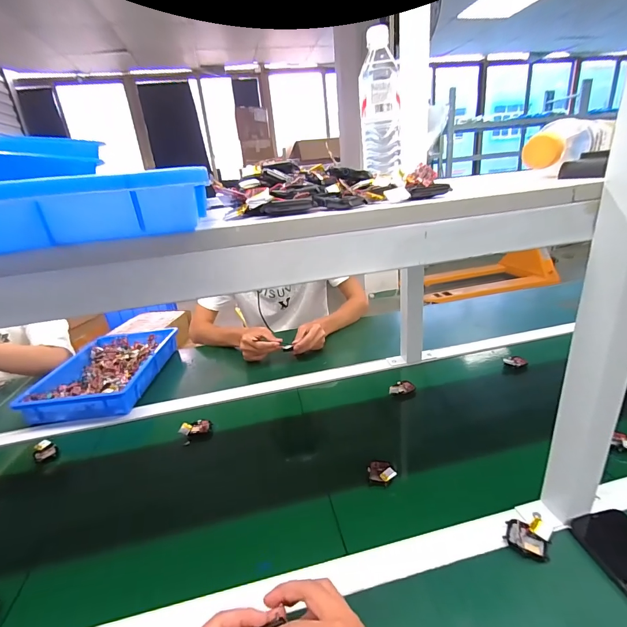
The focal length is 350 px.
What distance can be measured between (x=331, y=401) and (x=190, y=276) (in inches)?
22.45

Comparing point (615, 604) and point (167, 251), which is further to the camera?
point (615, 604)

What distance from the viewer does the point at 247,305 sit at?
1138 mm

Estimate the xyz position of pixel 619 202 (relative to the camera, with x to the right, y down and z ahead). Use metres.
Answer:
(0.280, -0.102, 0.317)

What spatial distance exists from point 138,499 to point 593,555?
114.9 cm

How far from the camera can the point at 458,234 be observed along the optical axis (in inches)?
12.47

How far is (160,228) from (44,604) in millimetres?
504

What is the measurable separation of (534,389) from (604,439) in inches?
15.71

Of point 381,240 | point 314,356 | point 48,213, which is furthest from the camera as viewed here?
point 314,356

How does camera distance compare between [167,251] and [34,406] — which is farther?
[34,406]

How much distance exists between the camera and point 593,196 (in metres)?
0.33

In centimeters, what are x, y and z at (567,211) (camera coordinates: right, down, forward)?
(23.2, -9.3, 31.7)

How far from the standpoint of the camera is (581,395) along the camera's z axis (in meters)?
0.39

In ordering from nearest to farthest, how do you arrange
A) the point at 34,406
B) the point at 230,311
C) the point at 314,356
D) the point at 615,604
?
the point at 615,604
the point at 34,406
the point at 314,356
the point at 230,311

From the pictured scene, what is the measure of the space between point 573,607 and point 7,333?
1.28 m

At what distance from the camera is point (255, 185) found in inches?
13.51

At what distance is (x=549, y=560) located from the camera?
40.3 cm

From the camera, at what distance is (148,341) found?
3.332ft

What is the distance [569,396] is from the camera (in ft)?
1.32

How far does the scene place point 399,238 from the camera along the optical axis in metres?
0.31

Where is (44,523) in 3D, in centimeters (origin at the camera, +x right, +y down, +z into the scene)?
(-82.0, 64.1, 105.5)

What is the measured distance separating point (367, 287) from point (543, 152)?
7.928 feet

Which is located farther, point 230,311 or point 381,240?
point 230,311
